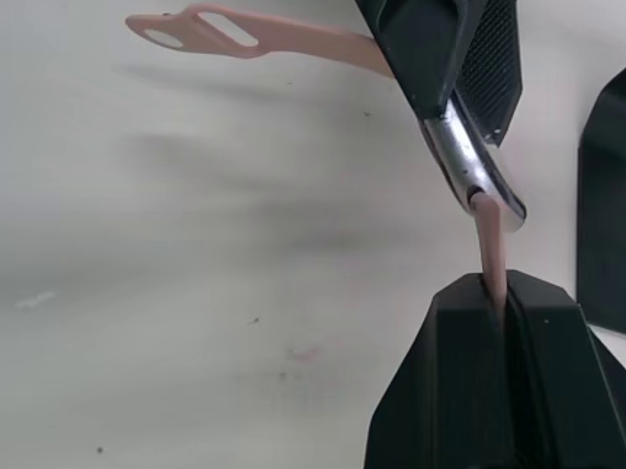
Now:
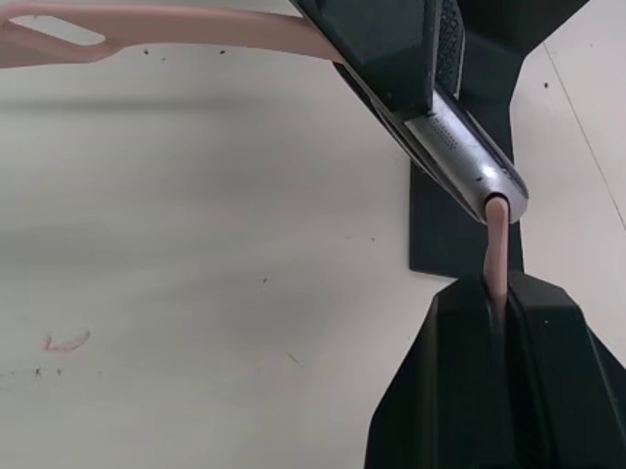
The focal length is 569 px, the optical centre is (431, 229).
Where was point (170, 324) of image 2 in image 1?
[382, 346]
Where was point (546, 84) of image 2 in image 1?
out of view
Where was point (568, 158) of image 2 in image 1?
out of view
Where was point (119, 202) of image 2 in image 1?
[346, 239]
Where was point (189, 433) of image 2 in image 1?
hidden
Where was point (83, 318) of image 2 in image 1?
[317, 333]
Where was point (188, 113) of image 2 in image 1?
[397, 168]
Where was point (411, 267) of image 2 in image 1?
hidden
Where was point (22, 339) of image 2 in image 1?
[274, 345]
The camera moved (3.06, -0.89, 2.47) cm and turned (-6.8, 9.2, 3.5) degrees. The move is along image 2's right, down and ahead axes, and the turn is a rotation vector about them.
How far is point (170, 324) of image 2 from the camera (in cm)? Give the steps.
Same point in image 1: (382, 346)
Lens distortion: small
Without the rotation = (382, 346) rotated by (6.8, -9.2, -3.5) degrees = (295, 285)
Parallax in x = 295 − 170 = 125 px
Pixels from centre = 295 − 431 = -136 px
Depth = (focal length × move right − pixels from centre × move ahead) ÷ parallax = (569 × 3.06 − (-136) × 2.47) ÷ 125 = (1741.14 − (-335.92)) ÷ 125 = 2077.06 ÷ 125 = 16.6 cm
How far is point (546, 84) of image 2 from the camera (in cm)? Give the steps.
Same point in image 1: out of view, so can't triangulate
Estimated depth ≈ 30.0 cm
